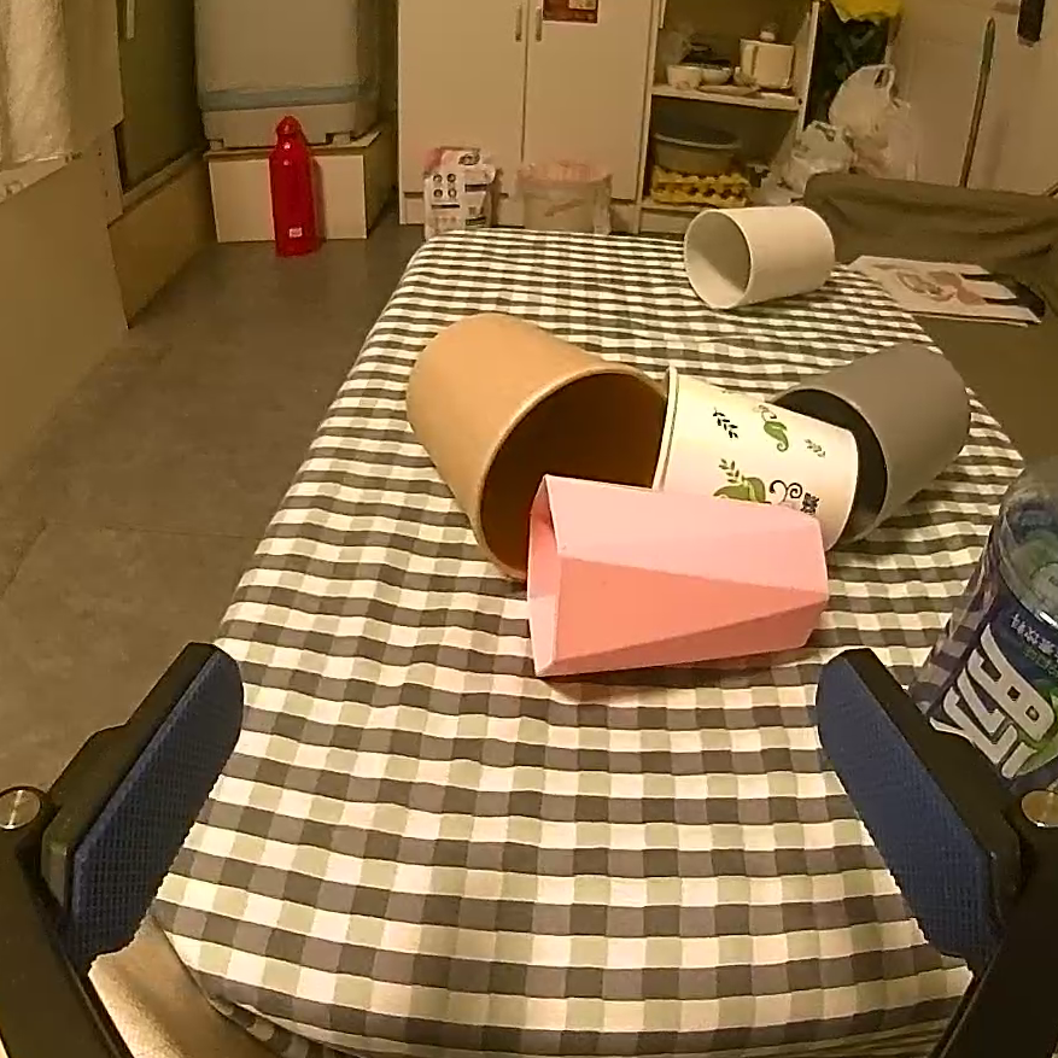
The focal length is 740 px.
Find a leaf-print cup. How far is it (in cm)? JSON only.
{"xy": [755, 455], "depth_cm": 27.0}
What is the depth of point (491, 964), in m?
0.163
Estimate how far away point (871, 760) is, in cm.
8.6
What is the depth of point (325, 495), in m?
0.324
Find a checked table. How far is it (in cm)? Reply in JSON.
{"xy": [556, 889], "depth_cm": 18.2}
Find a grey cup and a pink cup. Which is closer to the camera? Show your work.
Grey cup: at (900, 419), depth ~ 28.4 cm
Pink cup: at (677, 594), depth ~ 22.3 cm
Comparison: 22.3 < 28.4
Answer: pink cup
